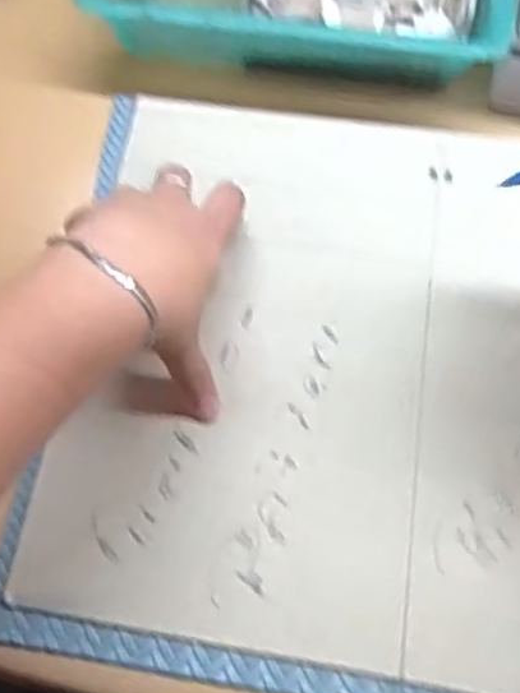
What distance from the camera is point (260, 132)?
1.572 ft

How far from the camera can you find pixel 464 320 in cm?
43.1

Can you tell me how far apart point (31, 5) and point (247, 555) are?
15.39 inches

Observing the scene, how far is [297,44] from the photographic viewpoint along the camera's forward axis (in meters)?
0.468

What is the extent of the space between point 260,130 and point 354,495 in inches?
8.79

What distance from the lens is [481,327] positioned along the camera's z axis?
428 millimetres

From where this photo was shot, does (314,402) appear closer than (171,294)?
No

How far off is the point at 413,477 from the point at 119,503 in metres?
0.145

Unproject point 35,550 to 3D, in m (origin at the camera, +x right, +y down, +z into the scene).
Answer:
(-0.108, 0.097, 0.387)

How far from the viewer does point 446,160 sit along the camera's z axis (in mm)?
468

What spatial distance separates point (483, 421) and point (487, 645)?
0.104 meters

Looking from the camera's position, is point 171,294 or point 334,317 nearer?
point 171,294

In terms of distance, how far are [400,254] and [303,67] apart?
0.136 metres

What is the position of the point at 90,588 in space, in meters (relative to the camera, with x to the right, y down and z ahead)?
(-0.080, 0.113, 0.381)

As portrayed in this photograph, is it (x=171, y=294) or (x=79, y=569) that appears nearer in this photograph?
(x=171, y=294)

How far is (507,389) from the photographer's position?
41.7 centimetres

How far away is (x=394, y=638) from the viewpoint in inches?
14.85

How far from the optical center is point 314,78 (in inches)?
19.39

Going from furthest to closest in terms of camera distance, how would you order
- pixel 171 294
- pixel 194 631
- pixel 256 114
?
pixel 256 114 → pixel 194 631 → pixel 171 294

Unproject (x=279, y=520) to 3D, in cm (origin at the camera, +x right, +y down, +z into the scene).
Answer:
(0.9, 8.4, 39.7)

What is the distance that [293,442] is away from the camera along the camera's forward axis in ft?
1.349

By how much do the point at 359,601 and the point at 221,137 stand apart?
26.9cm

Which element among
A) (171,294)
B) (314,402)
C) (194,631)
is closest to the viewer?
(171,294)
